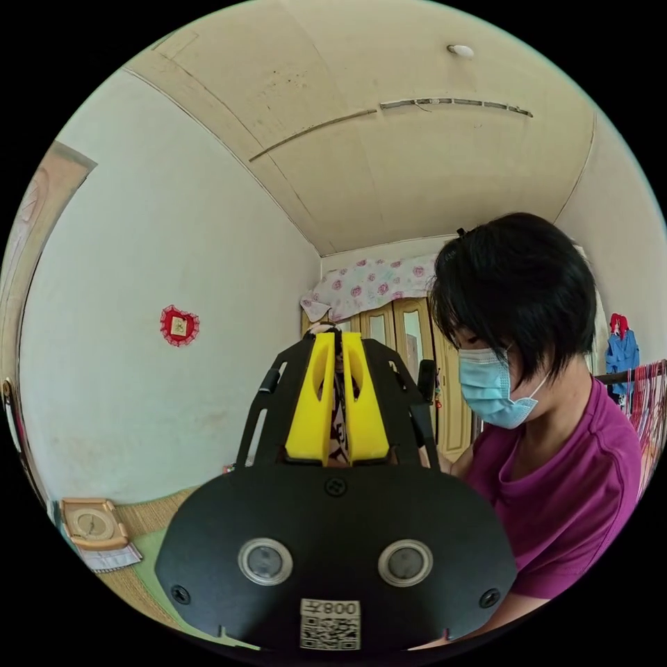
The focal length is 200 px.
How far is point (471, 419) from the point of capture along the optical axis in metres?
1.542

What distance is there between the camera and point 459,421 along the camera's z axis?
158.5cm

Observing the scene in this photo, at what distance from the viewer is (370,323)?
212.3 centimetres

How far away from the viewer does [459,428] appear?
5.140 feet

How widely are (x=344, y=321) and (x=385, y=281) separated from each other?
62.7 centimetres

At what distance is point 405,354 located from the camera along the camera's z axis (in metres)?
1.941

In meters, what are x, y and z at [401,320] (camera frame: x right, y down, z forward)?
(0.706, -0.194, 1.985)

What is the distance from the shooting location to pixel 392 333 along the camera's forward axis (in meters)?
2.019

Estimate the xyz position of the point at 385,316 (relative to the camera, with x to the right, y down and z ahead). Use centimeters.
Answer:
(55.1, -24.3, 205.8)

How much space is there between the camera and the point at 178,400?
101.4cm

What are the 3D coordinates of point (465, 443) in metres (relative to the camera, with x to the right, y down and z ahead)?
(1.274, 1.017, 1.503)

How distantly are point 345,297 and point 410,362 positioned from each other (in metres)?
0.987

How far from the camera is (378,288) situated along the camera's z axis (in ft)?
6.516

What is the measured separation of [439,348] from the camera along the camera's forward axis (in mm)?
1785
